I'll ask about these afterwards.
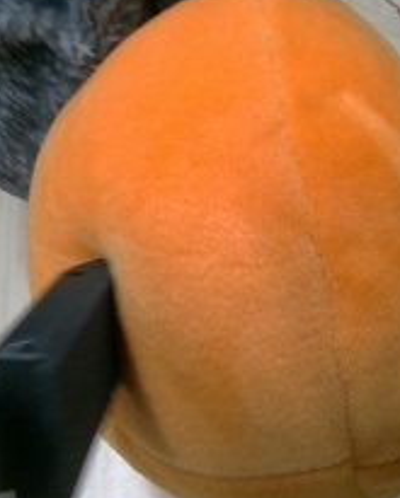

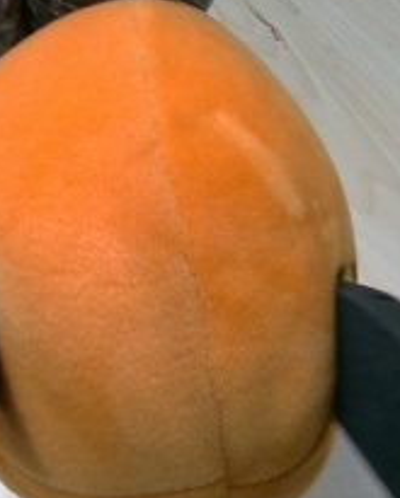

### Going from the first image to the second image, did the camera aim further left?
No.

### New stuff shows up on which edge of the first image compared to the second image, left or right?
Left.

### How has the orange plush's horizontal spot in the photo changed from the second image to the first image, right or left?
Right.

